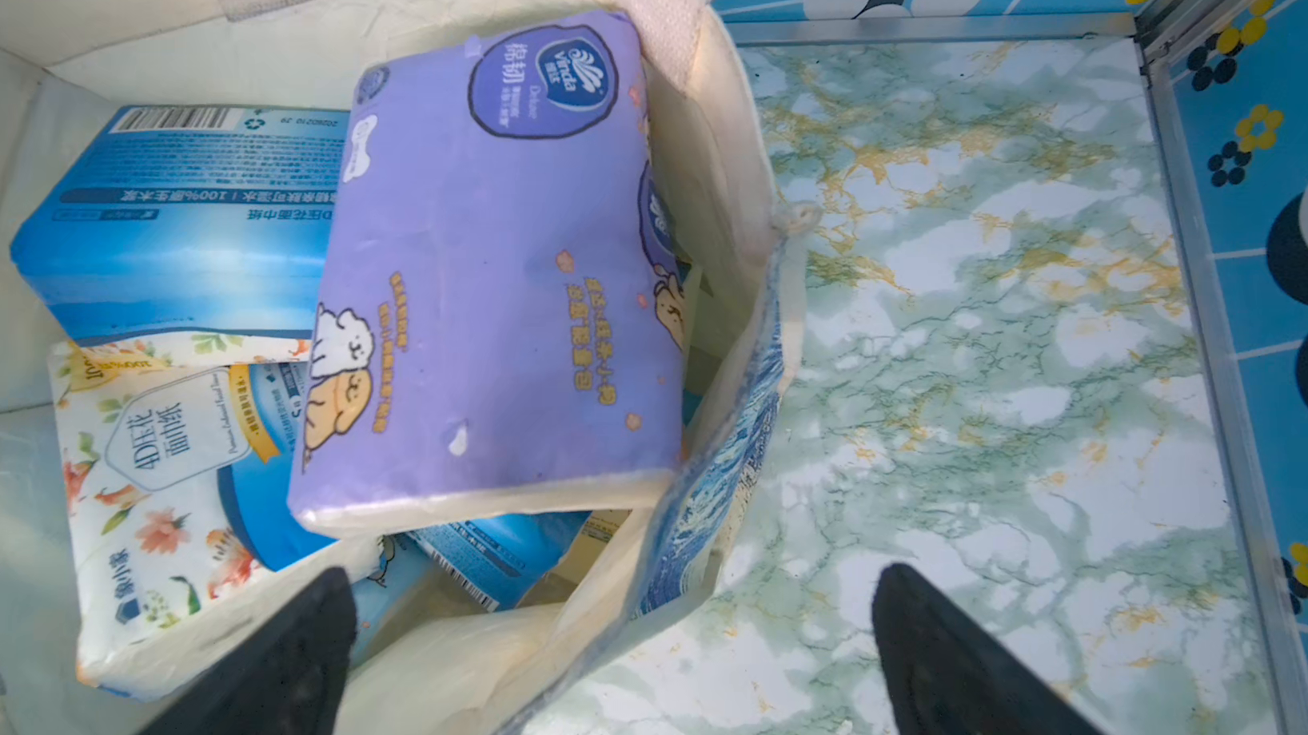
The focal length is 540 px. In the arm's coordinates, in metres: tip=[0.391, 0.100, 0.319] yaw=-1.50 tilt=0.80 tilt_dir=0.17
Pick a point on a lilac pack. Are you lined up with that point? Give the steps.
Lilac pack: pixel (499, 350)
Going straight down, the gripper lands at: (612, 581)
Offset right in the picture ≈ -0.027 m
Offset up in the picture ≈ 0.046 m
Picture right, in the arm's axes = (cos(yaw), sin(yaw)) = (cos(-1.50), sin(-1.50)) = (0.071, -0.997)
Picture up, in the arm's axes = (-sin(yaw), cos(yaw)) = (0.997, 0.071)
Move = offset right · picture right + offset up · picture up = -0.027 · (0.071, -0.997) + 0.046 · (0.997, 0.071) = (0.044, 0.030) m
New position = tip + move = (0.391, 0.100) + (0.044, 0.030) = (0.435, 0.130) m
Distance to move = √(0.044² + 0.030²) = 0.053 m
Lined up (within 0.02 m)? 0.053 ≥ 0.02, so no
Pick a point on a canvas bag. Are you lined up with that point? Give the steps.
Canvas bag: pixel (248, 4)
Going straight down, the gripper lands at: (612, 581)
Offset right in the picture ≈ -0.141 m
Offset up in the picture ≈ 0.177 m
Picture right, in the arm's axes = (cos(yaw), sin(yaw)) = (cos(-1.50), sin(-1.50)) = (0.071, -0.997)
Picture up, in the arm's axes = (-sin(yaw), cos(yaw)) = (0.997, 0.071)
Move = offset right · picture right + offset up · picture up = -0.141 · (0.071, -0.997) + 0.177 · (0.997, 0.071) = (0.166, 0.153) m
New position = tip + move = (0.391, 0.100) + (0.166, 0.153) = (0.557, 0.253) m
Distance to move = √(0.166² + 0.153²) = 0.226 m
Lined up (within 0.02 m)? 0.226 ≥ 0.02, so no
